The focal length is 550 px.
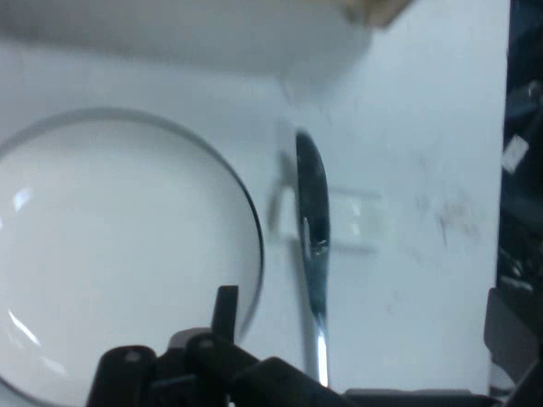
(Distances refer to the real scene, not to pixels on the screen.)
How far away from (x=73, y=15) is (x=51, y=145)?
8.2 cm

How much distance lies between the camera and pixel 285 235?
343 millimetres

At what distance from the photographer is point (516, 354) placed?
0.482ft

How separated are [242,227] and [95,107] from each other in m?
0.12

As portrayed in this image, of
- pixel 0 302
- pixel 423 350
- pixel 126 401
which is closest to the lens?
pixel 126 401

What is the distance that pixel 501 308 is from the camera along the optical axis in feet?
0.52

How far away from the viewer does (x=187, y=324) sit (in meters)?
0.34

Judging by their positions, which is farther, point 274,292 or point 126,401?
point 274,292

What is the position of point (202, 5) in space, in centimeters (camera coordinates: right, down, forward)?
(-4.4, -12.5, 35.2)

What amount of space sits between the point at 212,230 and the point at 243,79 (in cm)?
9.8

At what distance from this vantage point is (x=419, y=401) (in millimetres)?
105

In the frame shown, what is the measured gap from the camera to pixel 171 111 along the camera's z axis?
13.69 inches

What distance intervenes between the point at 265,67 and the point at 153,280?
5.97 inches

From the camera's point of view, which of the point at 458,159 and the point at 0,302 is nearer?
the point at 0,302

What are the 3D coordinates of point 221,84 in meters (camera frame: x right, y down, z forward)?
(-0.031, -0.076, 0.353)

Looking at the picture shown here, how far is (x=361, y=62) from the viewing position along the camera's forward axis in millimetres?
364

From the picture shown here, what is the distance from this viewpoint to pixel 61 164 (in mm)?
337

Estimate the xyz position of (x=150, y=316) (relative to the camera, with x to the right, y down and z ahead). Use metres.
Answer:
(-0.074, 0.069, 0.340)

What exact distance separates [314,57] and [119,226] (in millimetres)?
164

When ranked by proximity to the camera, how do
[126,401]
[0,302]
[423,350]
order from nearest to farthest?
[126,401], [0,302], [423,350]

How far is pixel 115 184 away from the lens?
0.34 m

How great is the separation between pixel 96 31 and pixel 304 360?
0.24m
